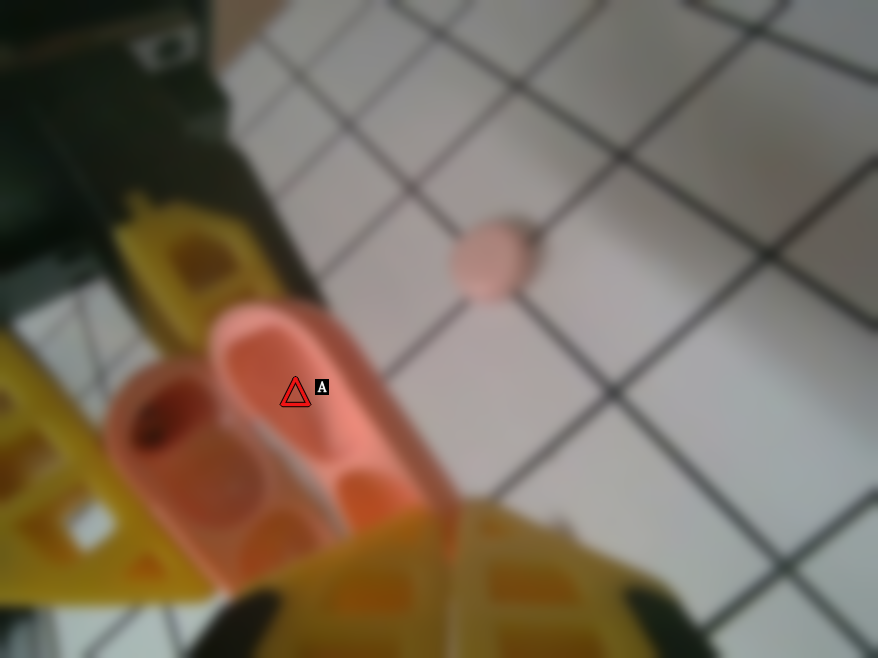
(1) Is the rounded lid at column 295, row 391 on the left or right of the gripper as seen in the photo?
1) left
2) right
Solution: 1
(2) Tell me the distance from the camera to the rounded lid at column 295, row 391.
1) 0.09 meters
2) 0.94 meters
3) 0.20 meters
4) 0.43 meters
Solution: 1
